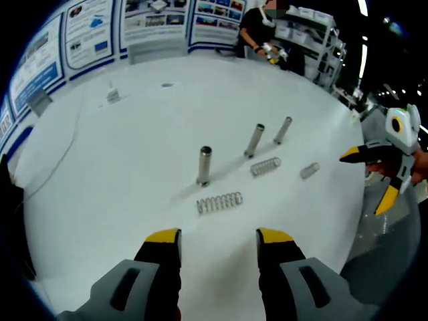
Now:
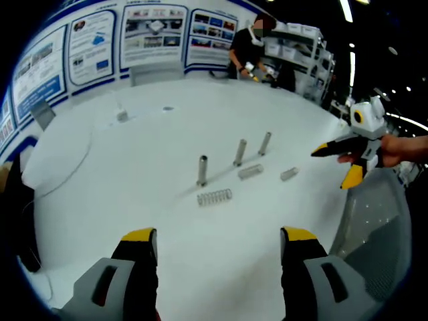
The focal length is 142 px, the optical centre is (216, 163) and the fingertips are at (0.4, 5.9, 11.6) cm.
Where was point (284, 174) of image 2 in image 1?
[304, 171]
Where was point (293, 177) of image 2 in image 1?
[314, 175]
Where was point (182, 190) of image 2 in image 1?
[178, 192]
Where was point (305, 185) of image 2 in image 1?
[327, 186]
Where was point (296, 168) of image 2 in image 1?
[317, 164]
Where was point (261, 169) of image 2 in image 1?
[278, 163]
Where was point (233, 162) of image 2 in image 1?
[244, 152]
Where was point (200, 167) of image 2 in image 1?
[202, 162]
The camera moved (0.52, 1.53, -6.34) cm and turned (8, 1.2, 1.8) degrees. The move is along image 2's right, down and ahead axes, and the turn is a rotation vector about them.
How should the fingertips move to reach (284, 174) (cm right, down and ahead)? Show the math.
In image 1: (304, 171)
Lens distortion: too large to triangulate
Estimated depth ≈ 26.8 cm
Right of the camera ≈ 14.0 cm
Down from the camera ≈ 2.1 cm
From the fingertips = (right, down, depth) - fingertips = (14.0, 2.1, 26.8) - (0.4, 5.9, 11.6) = (13.6, -3.8, 15.2) cm
Between the fingers? no
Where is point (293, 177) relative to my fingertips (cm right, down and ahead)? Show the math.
In image 1: (314, 175)
Lens distortion: too large to triangulate
Estimated depth ≈ 28.0 cm
Right of the camera ≈ 17.1 cm
Down from the camera ≈ 3.0 cm
From the fingertips = (right, down, depth) - fingertips = (17.1, 3.0, 28.0) - (0.4, 5.9, 11.6) = (16.7, -2.9, 16.4) cm
Between the fingers? no
